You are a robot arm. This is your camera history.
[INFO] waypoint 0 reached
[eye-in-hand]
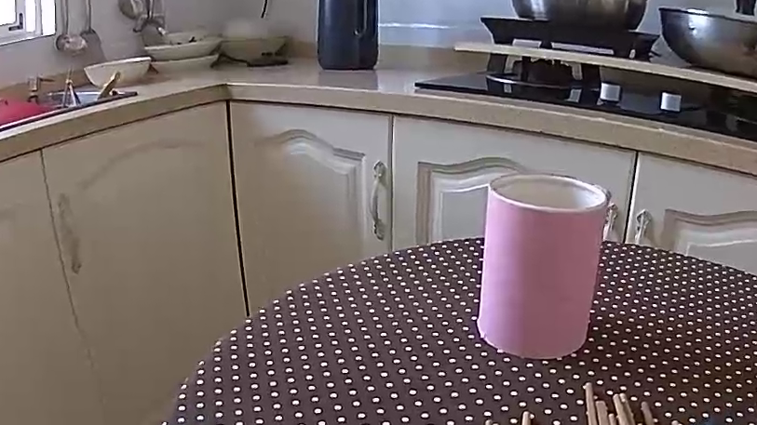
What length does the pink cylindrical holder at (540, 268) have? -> I'd say 13.6 cm.
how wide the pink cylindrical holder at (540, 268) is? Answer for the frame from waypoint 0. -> Looks like 7.8 cm.
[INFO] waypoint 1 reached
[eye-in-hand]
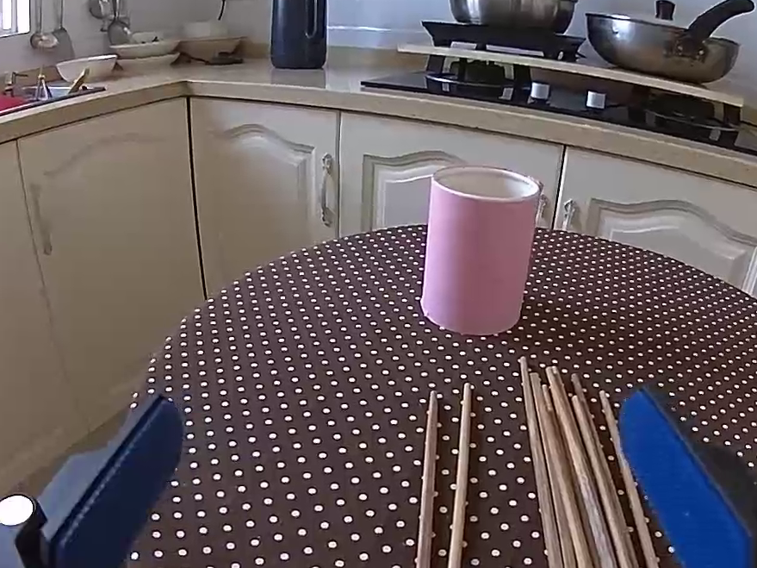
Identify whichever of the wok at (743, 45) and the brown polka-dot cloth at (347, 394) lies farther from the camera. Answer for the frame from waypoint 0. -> Farther: the wok
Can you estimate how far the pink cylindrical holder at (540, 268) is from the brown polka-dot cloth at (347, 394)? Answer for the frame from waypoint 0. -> My estimate is 14.6 cm.
